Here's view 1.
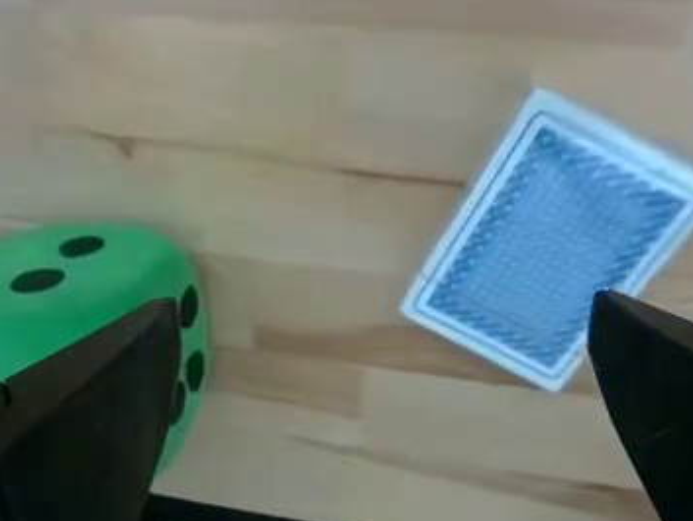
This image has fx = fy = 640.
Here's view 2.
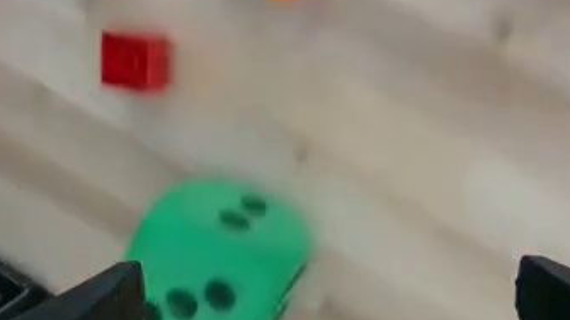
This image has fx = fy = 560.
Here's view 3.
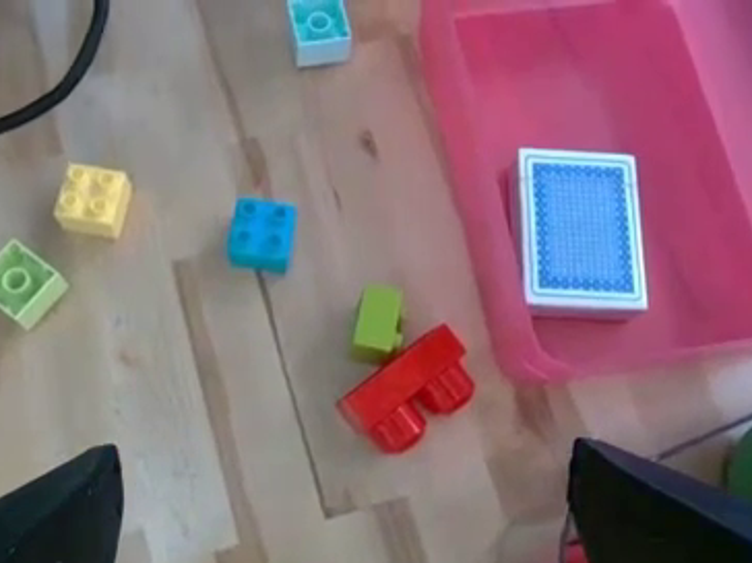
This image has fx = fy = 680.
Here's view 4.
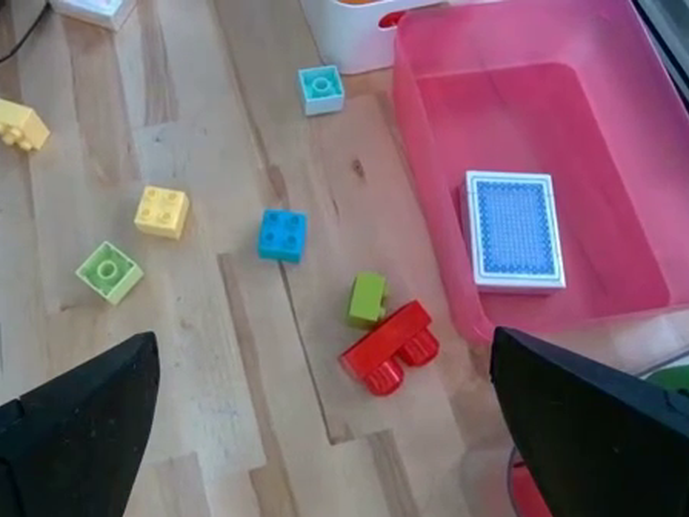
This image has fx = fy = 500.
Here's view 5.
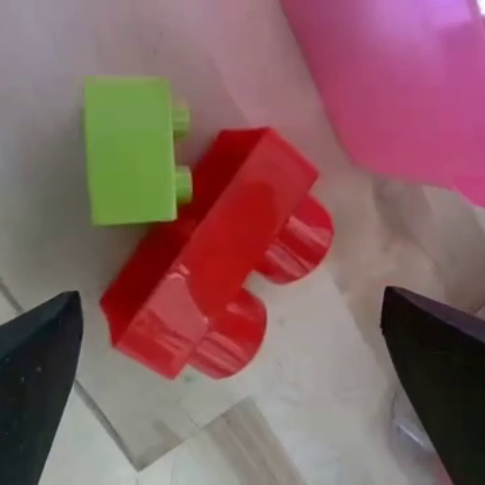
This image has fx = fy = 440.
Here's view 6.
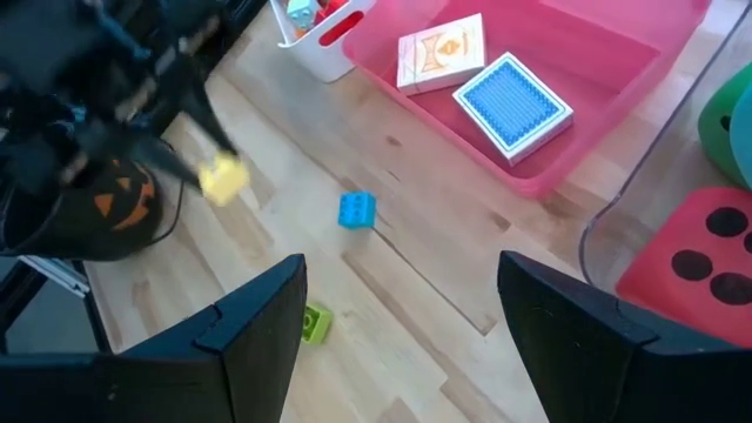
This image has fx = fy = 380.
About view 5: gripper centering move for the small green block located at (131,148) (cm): left: 3, up: 4
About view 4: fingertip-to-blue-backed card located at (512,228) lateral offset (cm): right: 15
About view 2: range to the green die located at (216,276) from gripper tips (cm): 16
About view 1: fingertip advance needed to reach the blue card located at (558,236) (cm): 10
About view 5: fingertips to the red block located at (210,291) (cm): 1
